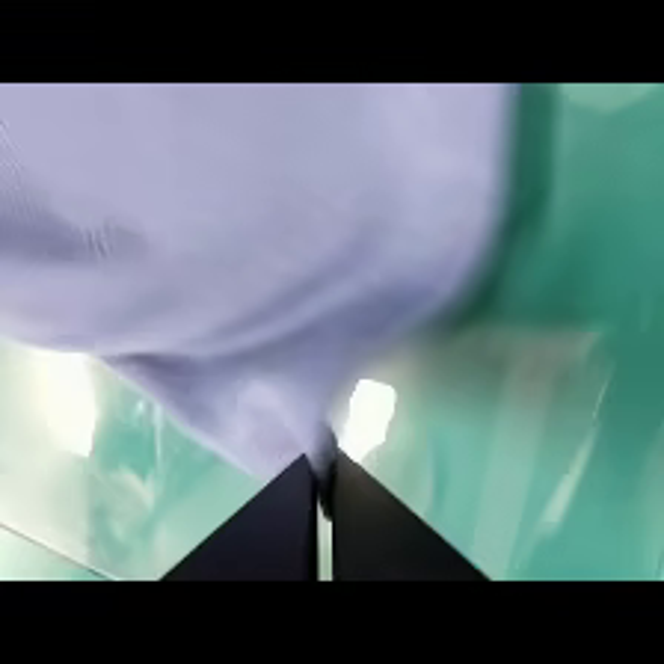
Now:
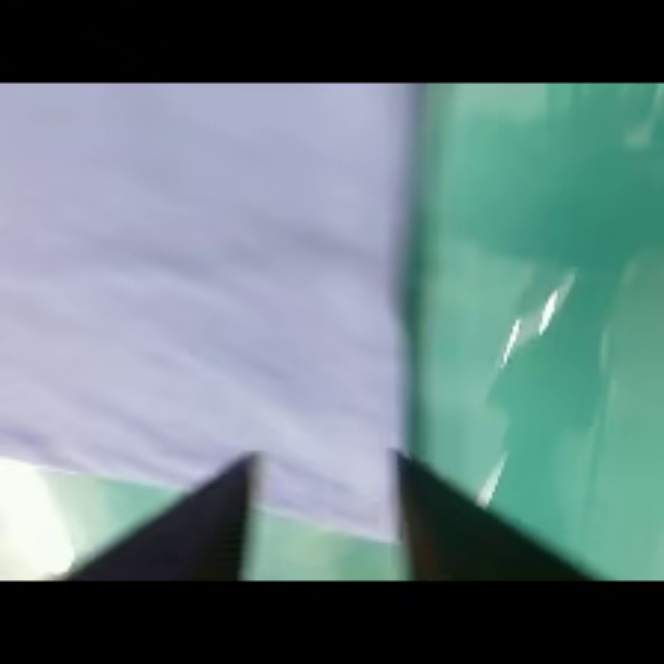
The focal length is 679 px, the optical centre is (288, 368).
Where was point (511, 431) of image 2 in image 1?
out of view
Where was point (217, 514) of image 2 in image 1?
on the gripper
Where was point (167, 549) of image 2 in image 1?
on the gripper
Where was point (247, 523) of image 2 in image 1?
on the gripper
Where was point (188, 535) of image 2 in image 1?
on the gripper
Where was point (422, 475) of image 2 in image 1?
on the gripper
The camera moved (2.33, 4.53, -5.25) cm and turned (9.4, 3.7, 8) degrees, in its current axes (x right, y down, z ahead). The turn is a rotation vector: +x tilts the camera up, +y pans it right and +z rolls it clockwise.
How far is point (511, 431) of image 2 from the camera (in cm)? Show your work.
Same point in image 1: out of view, so can't triangulate
Estimated depth ≈ 24.3 cm
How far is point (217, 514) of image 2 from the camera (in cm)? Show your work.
Same point in image 1: it moves with the camera, so can't triangulate
Estimated depth ≈ 12.8 cm
